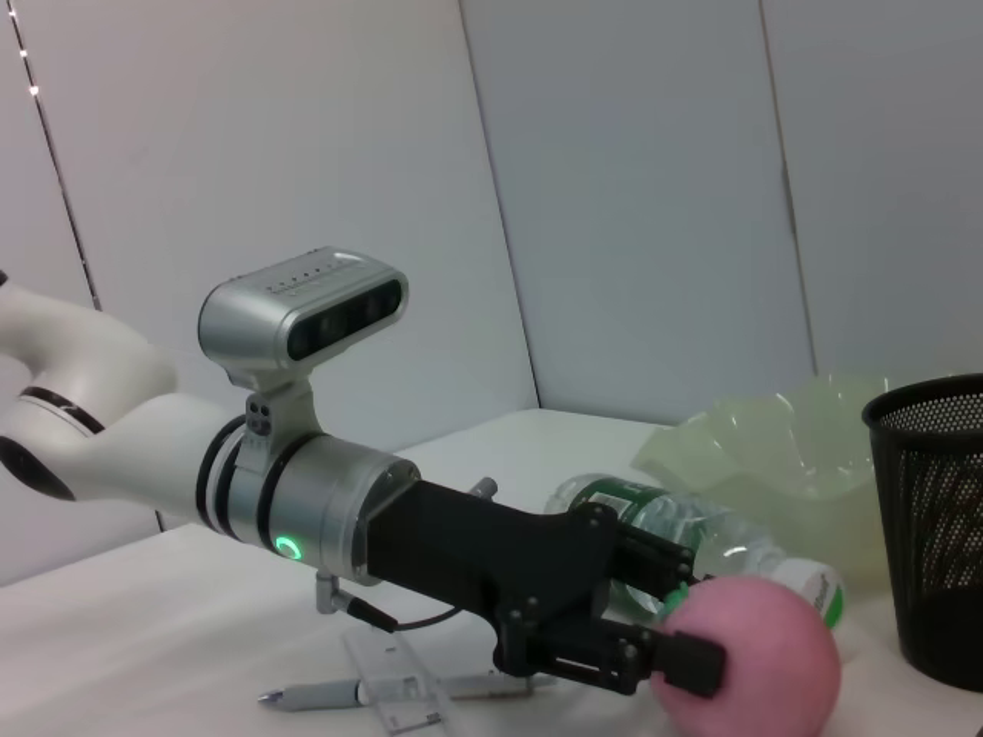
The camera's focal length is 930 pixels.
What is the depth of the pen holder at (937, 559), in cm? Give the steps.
Real size ≈ 11.7 cm
Opposite edges: (923, 384), (923, 671)
Size in pixels = 671 - 384 = 287 px
Depth = focal length * real size / size in pixels = 930 * 11.7 / 287 = 37.9 cm
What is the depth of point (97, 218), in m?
0.793
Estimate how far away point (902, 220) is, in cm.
57.3
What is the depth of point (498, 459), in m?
0.832
